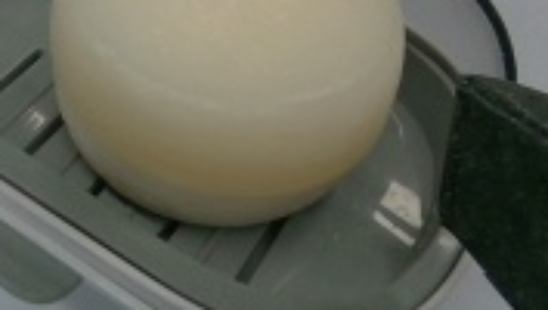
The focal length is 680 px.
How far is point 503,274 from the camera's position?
9.1cm

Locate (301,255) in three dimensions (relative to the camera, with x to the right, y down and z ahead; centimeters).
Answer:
(0.5, 1.9, 13.9)

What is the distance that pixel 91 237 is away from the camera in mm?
116

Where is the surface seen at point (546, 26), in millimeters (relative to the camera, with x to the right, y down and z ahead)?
(68, -34, 184)

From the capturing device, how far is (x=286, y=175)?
0.126 metres

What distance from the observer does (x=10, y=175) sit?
11.5 cm

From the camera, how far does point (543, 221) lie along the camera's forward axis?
0.084 metres

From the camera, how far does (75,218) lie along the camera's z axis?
0.384 feet

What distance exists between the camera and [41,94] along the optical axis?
0.142 metres

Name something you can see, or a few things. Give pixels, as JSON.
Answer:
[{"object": "round cream soap", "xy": [224, 72]}, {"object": "grey soap dish", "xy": [332, 308]}]

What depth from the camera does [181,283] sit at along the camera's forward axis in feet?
0.370
